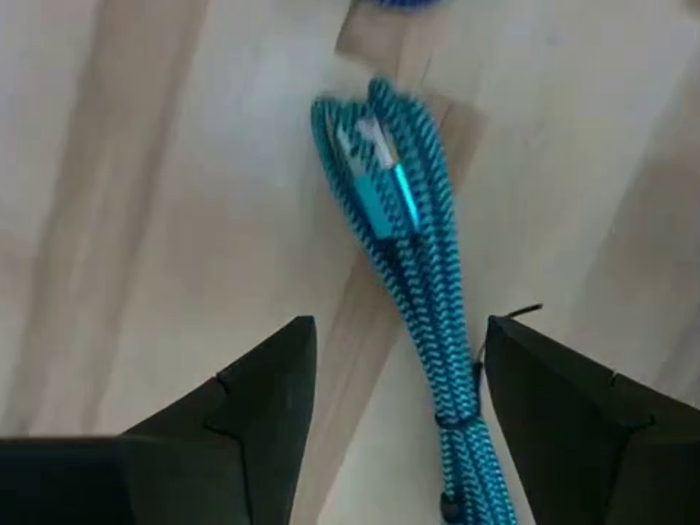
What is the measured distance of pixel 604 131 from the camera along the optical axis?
12.5 centimetres

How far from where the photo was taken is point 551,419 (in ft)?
0.252

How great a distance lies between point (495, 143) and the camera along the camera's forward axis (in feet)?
0.411

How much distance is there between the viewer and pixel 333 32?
4.65 inches

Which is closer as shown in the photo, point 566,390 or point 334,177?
point 566,390

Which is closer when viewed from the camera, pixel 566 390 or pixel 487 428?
pixel 566 390

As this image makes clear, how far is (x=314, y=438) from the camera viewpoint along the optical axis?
14.5 centimetres

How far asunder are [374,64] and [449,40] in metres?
0.020

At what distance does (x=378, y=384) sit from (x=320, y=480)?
38 mm

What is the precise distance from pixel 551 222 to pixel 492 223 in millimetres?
17

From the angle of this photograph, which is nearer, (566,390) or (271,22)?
(566,390)

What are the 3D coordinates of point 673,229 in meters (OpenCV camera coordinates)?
(0.092, -0.009, 0.132)

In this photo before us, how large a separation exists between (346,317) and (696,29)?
0.120 m

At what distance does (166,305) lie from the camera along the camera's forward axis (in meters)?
0.134

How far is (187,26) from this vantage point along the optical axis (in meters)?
0.117

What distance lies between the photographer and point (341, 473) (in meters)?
0.148

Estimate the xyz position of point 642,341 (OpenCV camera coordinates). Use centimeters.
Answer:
(8.8, 2.4, 14.0)
